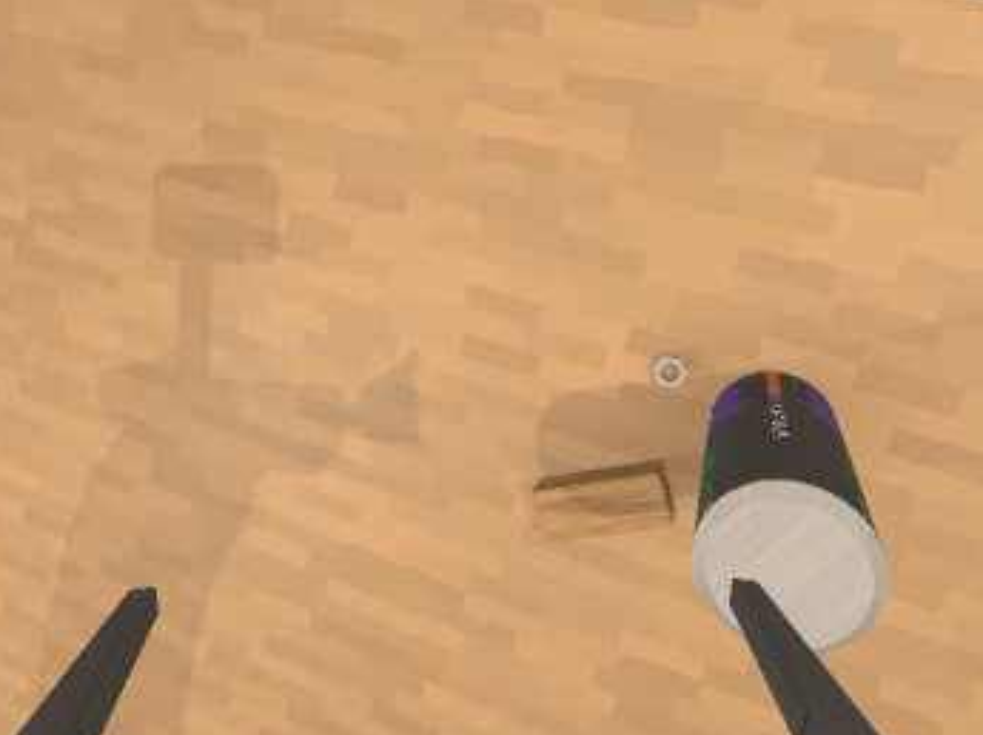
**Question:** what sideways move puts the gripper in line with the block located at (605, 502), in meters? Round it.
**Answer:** 0.07 meters to the right

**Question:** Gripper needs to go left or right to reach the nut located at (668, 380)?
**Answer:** right

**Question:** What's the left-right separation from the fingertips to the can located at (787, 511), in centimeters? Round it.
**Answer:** 10 centimeters to the right

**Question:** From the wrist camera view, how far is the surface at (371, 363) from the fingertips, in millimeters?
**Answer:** about 290 millimeters

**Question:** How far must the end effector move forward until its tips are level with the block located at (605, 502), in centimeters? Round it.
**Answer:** about 20 centimeters

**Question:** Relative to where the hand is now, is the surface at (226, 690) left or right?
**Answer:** left

